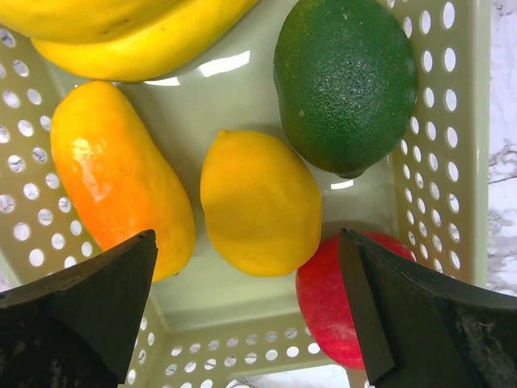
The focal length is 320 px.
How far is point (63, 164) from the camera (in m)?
0.16
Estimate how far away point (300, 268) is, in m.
0.19
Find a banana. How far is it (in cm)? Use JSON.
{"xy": [149, 52], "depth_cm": 14.9}
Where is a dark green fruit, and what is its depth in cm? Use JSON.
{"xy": [345, 66], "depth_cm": 12.3}
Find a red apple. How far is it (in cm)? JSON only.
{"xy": [320, 287], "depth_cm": 17.1}
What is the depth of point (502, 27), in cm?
17.3
